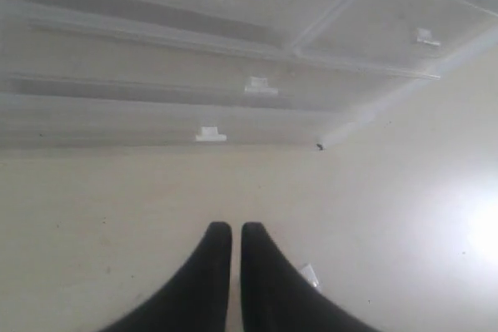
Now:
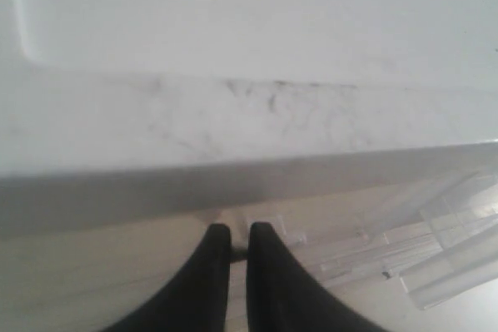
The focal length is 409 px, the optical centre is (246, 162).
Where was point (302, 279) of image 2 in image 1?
on the gripper
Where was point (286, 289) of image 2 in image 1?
on the gripper
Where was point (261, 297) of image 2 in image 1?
on the gripper
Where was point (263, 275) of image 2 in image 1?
on the gripper
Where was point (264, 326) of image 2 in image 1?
on the gripper
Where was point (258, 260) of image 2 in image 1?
on the gripper
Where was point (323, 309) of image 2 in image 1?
on the gripper
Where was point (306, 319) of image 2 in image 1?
on the gripper
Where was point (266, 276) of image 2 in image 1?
on the gripper
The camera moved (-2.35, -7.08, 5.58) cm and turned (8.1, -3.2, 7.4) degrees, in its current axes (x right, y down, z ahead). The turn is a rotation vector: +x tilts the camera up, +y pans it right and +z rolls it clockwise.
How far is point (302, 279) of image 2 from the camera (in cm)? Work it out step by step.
Same point in image 1: it moves with the camera, so can't triangulate
Estimated depth: about 8.5 cm
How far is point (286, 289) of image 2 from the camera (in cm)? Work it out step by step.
Same point in image 1: it moves with the camera, so can't triangulate
Estimated depth: about 7.9 cm
